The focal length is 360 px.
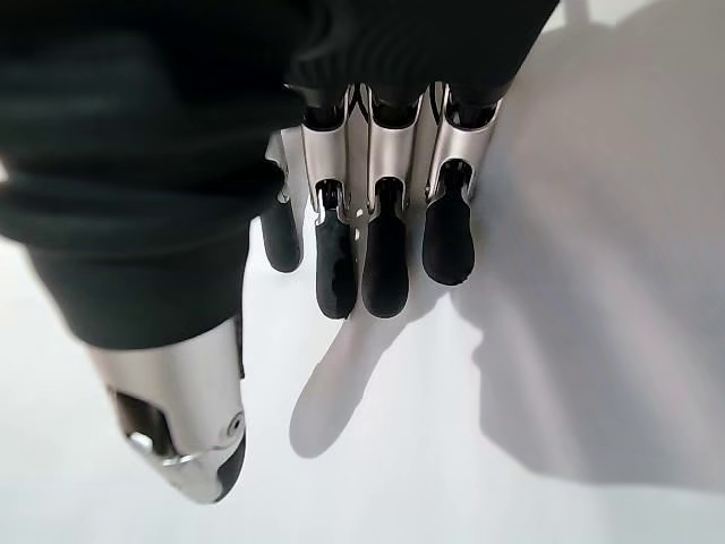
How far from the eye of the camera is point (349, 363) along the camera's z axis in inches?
5.67

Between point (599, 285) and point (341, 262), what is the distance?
9.1 centimetres

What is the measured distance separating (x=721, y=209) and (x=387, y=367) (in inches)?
4.88

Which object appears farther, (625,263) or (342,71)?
(625,263)

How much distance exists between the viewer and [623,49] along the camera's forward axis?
0.421 feet

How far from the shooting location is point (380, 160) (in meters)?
0.13

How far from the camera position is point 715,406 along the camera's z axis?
4.40 inches

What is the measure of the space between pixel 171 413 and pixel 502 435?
0.357 ft

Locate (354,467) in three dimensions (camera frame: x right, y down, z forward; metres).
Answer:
(0.003, 0.068, 0.136)

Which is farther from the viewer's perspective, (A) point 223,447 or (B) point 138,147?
(A) point 223,447

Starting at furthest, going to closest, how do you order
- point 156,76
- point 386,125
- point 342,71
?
1. point 386,125
2. point 342,71
3. point 156,76

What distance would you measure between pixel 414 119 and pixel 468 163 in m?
0.02

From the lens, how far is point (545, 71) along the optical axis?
0.444ft

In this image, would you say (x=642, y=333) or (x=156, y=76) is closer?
(x=156, y=76)

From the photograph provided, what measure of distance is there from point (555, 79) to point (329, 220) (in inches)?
3.92

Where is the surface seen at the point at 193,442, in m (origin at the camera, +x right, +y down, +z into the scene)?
(-0.031, 0.031, 0.073)

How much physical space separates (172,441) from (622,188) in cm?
15.6

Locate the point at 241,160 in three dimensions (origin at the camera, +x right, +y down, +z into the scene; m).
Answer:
(-0.016, -0.020, 0.055)

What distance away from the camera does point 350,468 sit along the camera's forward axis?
0.14 meters

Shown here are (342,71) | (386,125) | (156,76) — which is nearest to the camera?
(156,76)

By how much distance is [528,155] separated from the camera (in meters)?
0.14

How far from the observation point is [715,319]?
0.12m

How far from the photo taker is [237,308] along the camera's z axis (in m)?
0.07
